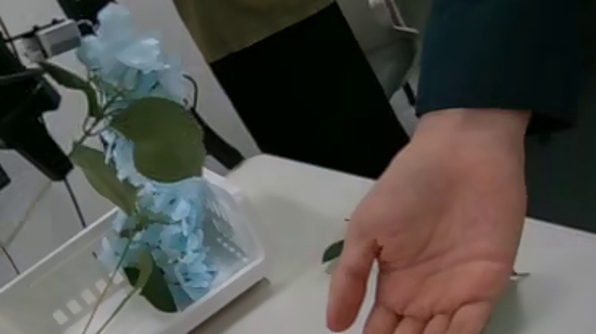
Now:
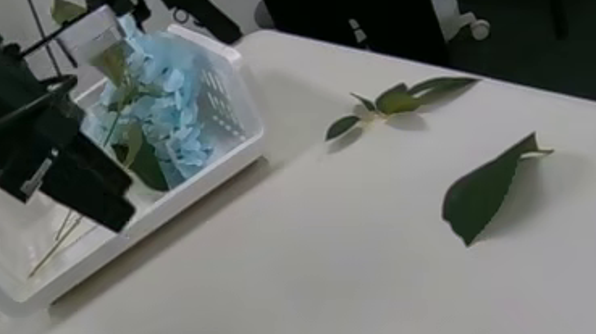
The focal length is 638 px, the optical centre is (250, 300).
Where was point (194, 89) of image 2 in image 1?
[199, 216]
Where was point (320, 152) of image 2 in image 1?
[318, 273]
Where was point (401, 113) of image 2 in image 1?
hidden
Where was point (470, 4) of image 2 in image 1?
hidden
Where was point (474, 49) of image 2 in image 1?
hidden
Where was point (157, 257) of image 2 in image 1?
out of view
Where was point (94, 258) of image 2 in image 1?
out of view
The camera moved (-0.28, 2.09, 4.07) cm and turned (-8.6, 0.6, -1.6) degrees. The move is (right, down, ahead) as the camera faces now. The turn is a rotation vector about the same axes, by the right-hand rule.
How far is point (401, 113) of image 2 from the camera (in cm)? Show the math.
Same point in image 1: hidden, so can't triangulate
Estimated depth ≈ 65.8 cm
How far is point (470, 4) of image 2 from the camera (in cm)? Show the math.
Same point in image 1: hidden, so can't triangulate
Estimated depth ≈ 243.1 cm
